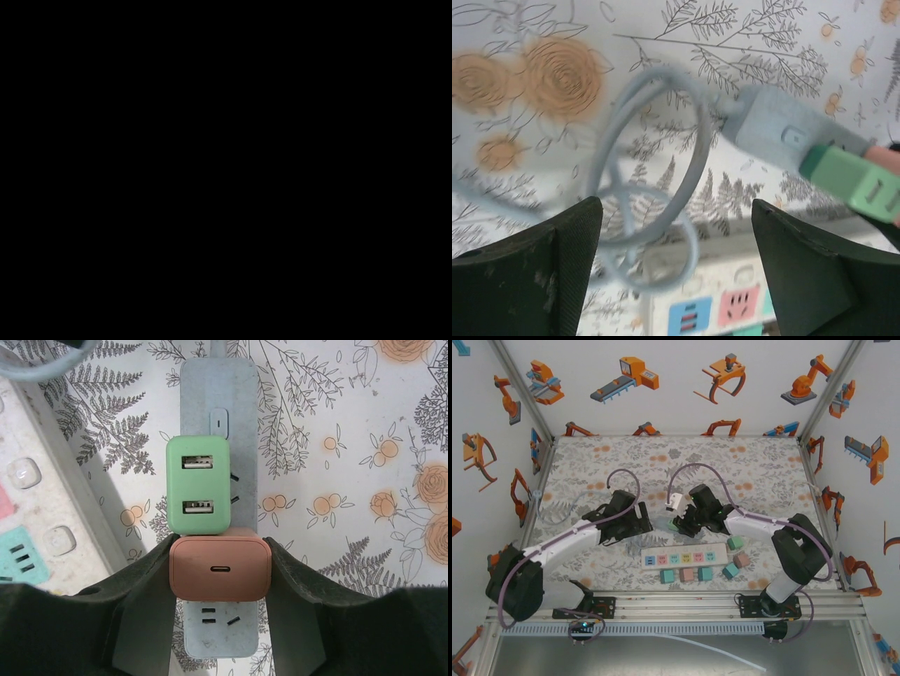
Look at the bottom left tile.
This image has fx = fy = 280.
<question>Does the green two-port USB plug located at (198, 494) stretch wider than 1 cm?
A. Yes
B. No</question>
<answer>A</answer>
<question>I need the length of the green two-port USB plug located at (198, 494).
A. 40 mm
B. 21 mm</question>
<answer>A</answer>
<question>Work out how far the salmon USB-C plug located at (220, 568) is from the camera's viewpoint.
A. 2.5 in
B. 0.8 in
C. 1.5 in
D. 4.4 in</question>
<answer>D</answer>
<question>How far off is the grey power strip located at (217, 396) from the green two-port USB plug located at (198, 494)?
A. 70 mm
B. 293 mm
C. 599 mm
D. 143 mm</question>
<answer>A</answer>
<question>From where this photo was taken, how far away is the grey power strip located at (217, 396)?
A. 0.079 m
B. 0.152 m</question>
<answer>B</answer>
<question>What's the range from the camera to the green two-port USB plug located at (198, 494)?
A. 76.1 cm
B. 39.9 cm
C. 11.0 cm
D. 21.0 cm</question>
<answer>C</answer>
